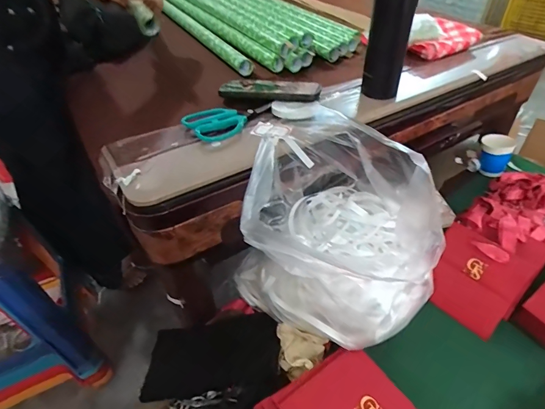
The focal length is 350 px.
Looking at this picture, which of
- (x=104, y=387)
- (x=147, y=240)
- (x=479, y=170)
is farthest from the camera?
(x=104, y=387)

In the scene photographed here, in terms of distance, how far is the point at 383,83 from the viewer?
57.1 centimetres

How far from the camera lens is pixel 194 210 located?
463 mm

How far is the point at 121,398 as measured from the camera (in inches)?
38.82

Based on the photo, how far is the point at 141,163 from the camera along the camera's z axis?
1.559 feet

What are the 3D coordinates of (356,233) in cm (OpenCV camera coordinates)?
(12.0, 4.1, 49.9)

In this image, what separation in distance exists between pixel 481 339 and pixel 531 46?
2.131ft

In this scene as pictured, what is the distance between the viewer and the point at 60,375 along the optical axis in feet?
3.082

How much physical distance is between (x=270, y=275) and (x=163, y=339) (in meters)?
0.220

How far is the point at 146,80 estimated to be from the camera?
0.694 metres

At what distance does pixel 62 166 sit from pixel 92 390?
615 millimetres

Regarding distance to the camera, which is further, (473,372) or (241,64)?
(241,64)

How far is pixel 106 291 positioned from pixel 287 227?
3.270 feet

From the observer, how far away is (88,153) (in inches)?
33.29

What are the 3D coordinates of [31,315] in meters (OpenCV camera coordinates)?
(-0.532, 0.246, 0.829)

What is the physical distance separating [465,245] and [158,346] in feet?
1.737

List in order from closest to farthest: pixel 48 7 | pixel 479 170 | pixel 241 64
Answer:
pixel 241 64
pixel 48 7
pixel 479 170

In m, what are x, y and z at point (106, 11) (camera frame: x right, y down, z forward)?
(-0.332, -0.389, 0.741)

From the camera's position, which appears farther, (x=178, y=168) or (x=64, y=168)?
(x=64, y=168)

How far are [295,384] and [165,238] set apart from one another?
24.9 centimetres

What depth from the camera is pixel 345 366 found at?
0.462m

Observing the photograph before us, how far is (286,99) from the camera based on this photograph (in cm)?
56.5
